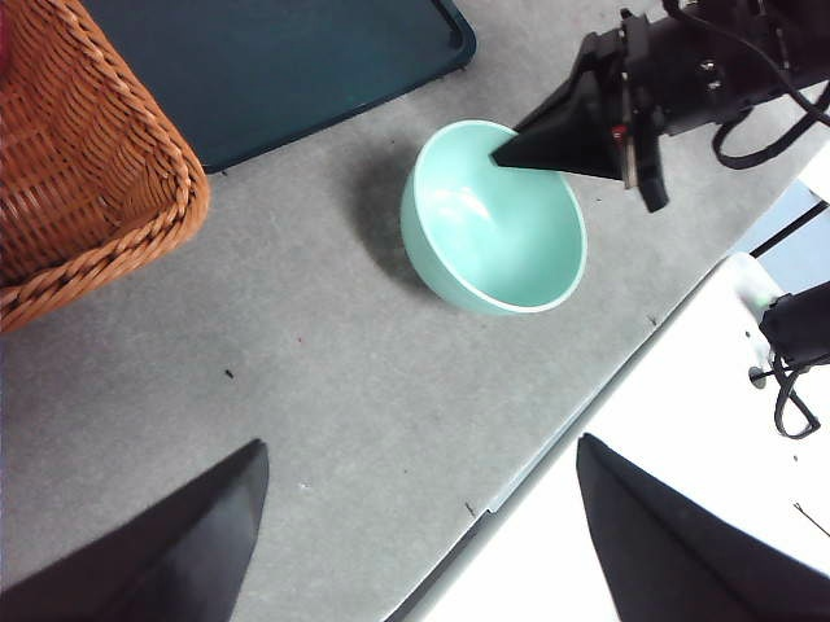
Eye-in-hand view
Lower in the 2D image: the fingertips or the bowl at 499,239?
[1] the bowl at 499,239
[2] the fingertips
[2] the fingertips

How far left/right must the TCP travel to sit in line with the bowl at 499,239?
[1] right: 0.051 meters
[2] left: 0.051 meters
[1] right: 0.051 meters

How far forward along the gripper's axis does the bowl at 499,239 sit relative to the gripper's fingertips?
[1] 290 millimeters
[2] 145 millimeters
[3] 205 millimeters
[1] 290 millimeters

